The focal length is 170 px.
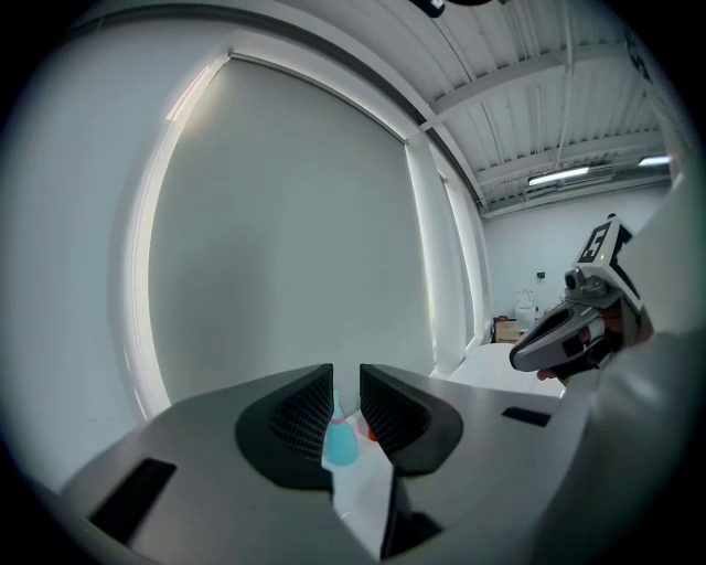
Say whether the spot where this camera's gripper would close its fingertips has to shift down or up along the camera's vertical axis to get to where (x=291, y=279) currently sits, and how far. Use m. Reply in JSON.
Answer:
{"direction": "up", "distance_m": 0.066}

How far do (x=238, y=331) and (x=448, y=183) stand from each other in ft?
8.458

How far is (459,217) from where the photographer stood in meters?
1.800

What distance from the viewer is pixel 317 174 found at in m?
0.624

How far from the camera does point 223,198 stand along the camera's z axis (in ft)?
1.272

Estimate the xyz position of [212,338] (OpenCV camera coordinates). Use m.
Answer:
(-0.367, 0.143, 0.350)

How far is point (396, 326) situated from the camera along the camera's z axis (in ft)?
2.913

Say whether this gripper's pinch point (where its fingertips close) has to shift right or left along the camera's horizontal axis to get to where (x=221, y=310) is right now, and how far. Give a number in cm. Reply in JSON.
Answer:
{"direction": "left", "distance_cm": 35.7}

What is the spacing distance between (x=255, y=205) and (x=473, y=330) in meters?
2.329

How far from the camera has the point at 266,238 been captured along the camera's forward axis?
47.6 centimetres

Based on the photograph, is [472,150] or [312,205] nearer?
[312,205]

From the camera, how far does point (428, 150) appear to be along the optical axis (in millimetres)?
1214

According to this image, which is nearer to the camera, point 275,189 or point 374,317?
point 275,189

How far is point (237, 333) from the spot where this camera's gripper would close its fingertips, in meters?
0.440

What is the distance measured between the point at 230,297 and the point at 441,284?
1317 mm

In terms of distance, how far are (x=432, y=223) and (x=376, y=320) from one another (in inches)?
37.67

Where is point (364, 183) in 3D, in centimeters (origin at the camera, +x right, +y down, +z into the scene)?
(6.7, -54.7, 82.8)

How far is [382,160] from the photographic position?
0.989 m

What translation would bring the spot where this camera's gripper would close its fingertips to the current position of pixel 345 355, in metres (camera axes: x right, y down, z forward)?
(-0.034, 0.237, 0.526)

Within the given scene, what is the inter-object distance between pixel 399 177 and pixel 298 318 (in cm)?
123.9

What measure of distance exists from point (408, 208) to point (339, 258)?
824mm

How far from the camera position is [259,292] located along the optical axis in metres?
0.450

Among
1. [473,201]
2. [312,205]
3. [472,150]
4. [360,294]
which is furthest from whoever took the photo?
[473,201]

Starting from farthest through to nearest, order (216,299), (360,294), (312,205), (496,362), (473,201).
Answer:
(473,201)
(496,362)
(360,294)
(312,205)
(216,299)

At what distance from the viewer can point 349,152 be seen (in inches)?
30.34

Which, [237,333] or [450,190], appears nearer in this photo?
[237,333]

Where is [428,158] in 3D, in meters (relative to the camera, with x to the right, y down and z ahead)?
(0.684, -1.127, 1.208)
